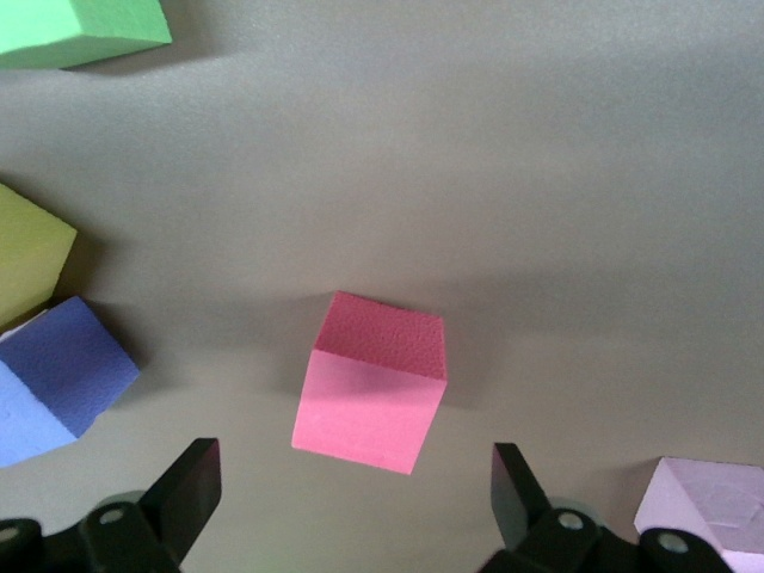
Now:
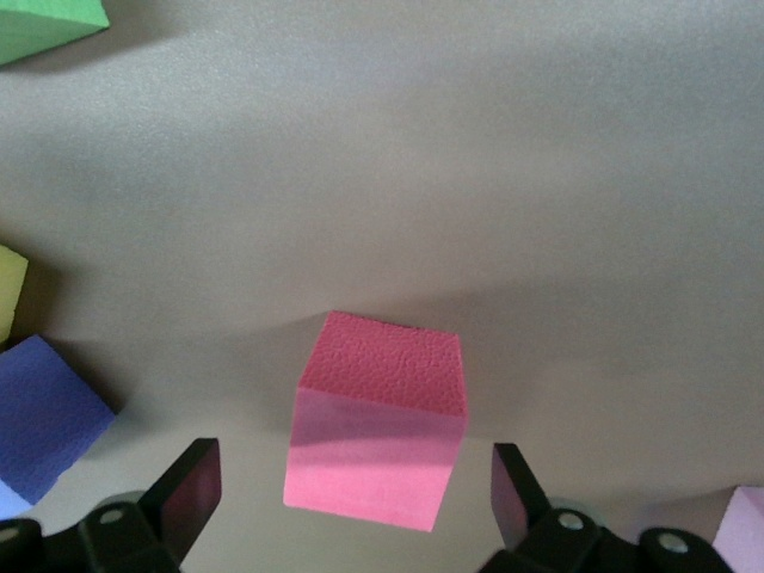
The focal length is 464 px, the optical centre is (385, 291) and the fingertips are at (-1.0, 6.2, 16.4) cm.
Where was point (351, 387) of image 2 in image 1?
[355, 352]
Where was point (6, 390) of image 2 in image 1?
[53, 342]
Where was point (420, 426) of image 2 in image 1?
[408, 388]
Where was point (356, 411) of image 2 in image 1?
[358, 371]
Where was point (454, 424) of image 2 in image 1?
[435, 386]
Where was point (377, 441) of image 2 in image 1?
[372, 397]
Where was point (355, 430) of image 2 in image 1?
[355, 387]
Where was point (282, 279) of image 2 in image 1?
[297, 261]
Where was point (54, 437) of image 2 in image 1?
[91, 385]
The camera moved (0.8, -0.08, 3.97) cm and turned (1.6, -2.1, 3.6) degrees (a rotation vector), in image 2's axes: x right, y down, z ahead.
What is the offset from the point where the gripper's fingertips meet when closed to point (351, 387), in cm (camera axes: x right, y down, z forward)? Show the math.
Match in image 1: (355, 352)
Lens distortion: small
With the camera's turn undone = (355, 352) rotated by (-1.6, 2.1, -3.6) degrees = (376, 366)
Disparity in x = 376 - 351 = 25 px
Pixels from centre = 376 - 385 = -9 px
Depth = (focal length * move right - pixels from centre * move ahead) / disparity = (464 * 0.8 - (-9) * 3.97) / 25 = (371.2 - (-35.73)) / 25 = 406.93 / 25 = 16.3 cm
Right of the camera = (x - centre x) * depth / focal length = (351 - 385) * 16.3 / 464 = -1.2 cm
Down from the camera = (y - centre y) * depth / focal length = (387 - 291) * 16.3 / 464 = 3.4 cm
Offset = (right, down, depth) - fingertips = (-1.2, 3.4, 16.3) - (-1.0, 6.2, 16.4) = (-0.2, -2.8, -0.1) cm
Between the fingers? no
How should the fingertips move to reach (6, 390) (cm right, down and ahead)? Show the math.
Match in image 1: (53, 342)
Lens distortion: small
With the camera's turn undone = (53, 342) rotated by (-1.6, 2.1, -3.6) degrees = (81, 374)
Disparity in x = 81 - 6 = 75 px
Pixels from centre = 81 - 385 = -304 px
Depth = (focal length * move right - pixels from centre * move ahead) / disparity = (464 * 0.8 - (-304) * 3.97) / 75 = (371.2 - (-1206.88)) / 75 = 1578.08 / 75 = 21.0 cm
Right of the camera ≈ -17.3 cm
Down from the camera ≈ 4.6 cm
Offset = (right, down, depth) - fingertips = (-17.3, 4.6, 21.0) - (-1.0, 6.2, 16.4) = (-16.3, -1.6, 4.6) cm
Between the fingers? no
